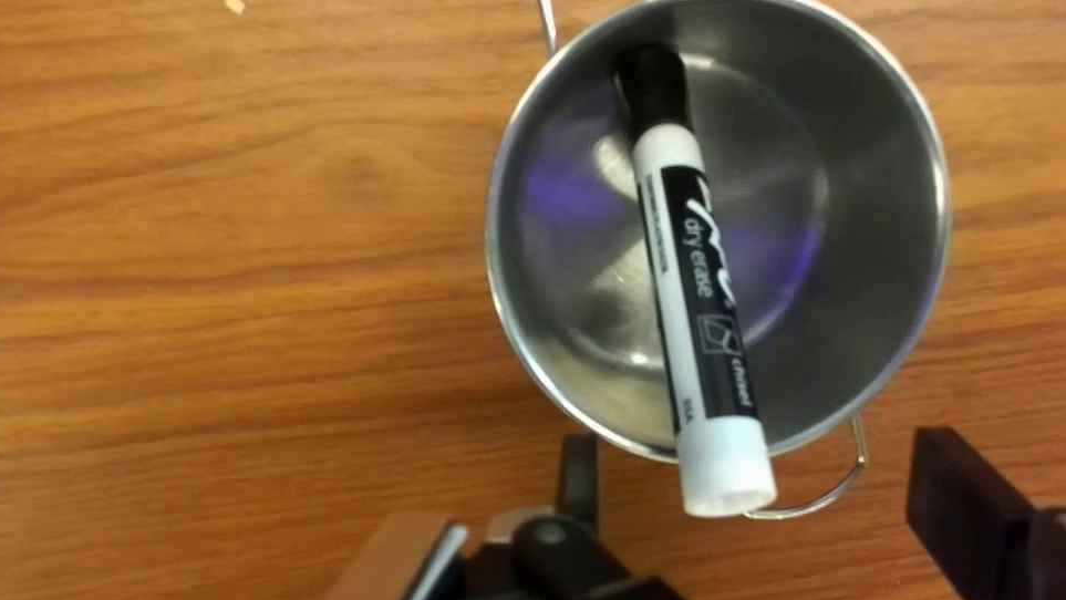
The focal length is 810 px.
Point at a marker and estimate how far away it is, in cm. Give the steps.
Position in the image: (697, 282)
Edge pixels: (654, 288), (728, 274)
Span in pixels = sqrt((728 - 654)**2 + (288 - 274)**2) = 75 px
True span ~ 1.3 cm
Distance from the camera = focal length * true span / span in pixels = 810 * 1.3 / 75 = 14.0 cm
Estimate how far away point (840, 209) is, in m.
0.198
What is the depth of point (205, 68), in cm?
20.7
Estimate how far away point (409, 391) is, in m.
0.235
